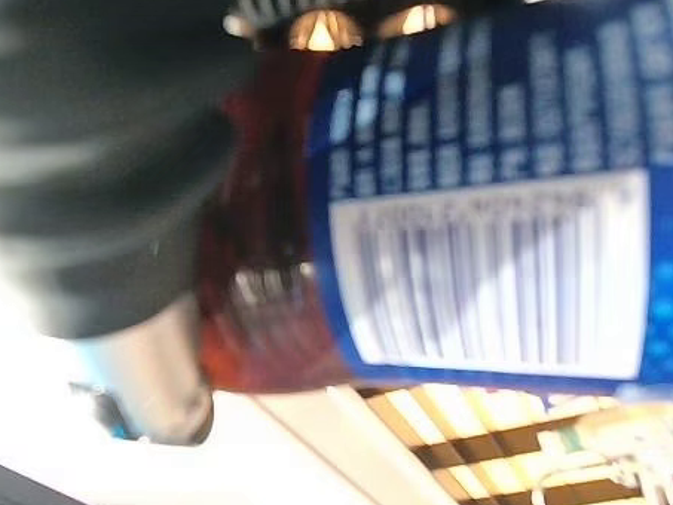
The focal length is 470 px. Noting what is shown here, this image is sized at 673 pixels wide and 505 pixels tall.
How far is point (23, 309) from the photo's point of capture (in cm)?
6.9

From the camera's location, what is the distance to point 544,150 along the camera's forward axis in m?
0.064

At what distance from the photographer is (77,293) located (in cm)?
6.4

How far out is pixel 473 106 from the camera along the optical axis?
69mm

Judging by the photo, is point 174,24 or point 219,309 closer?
point 174,24

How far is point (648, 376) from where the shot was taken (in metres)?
0.075

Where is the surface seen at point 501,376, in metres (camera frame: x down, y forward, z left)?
(0.019, 0.075, -0.026)

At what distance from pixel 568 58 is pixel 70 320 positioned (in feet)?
0.262

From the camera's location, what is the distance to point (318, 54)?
0.083 metres

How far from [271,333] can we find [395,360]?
22mm

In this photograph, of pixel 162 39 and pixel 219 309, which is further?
pixel 219 309

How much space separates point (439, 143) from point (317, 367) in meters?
0.045

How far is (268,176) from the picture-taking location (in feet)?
0.253

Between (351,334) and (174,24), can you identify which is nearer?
(174,24)

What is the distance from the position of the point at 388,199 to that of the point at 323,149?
0.014 m

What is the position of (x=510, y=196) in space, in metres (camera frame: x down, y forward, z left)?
(-0.007, 0.064, -0.022)

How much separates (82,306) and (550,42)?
76mm

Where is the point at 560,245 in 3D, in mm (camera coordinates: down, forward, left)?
(-1, 63, -28)

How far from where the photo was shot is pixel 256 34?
84mm

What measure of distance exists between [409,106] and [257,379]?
57 millimetres

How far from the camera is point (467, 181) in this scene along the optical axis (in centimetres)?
6.5
